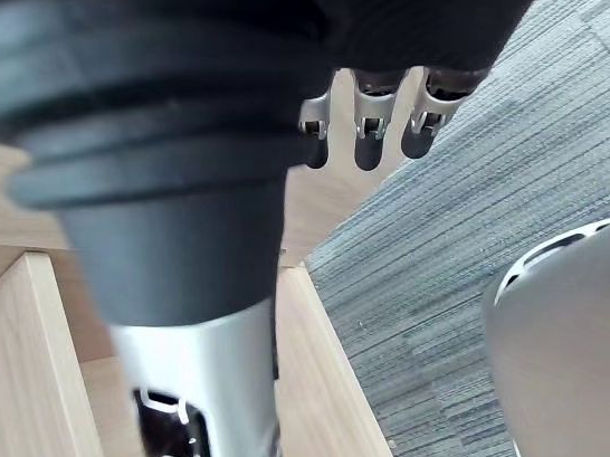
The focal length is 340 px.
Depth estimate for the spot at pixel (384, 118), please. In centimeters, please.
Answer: Approx. 15.0 cm.
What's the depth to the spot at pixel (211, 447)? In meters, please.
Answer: Approx. 0.058 m.
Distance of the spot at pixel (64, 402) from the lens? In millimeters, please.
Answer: Approx. 217 mm.
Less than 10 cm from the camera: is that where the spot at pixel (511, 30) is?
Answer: Yep.
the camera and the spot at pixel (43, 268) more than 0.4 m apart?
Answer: Nope.
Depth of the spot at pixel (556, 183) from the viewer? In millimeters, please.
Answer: Approx. 507 mm.
